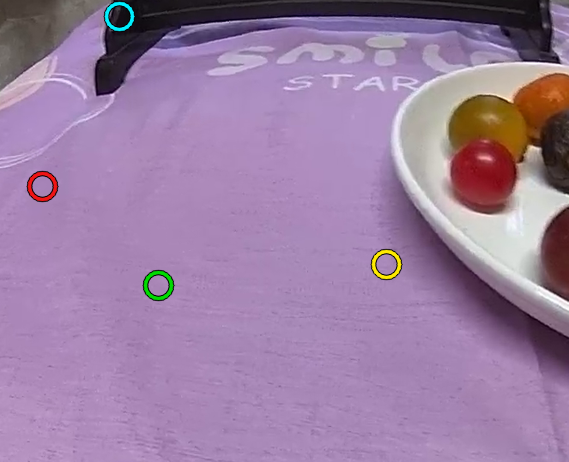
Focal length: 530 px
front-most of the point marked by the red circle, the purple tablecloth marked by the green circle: The purple tablecloth marked by the green circle
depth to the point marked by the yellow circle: 8.3 inches
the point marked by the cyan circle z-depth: 16.1 inches
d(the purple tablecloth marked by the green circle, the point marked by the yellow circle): 3.7 inches
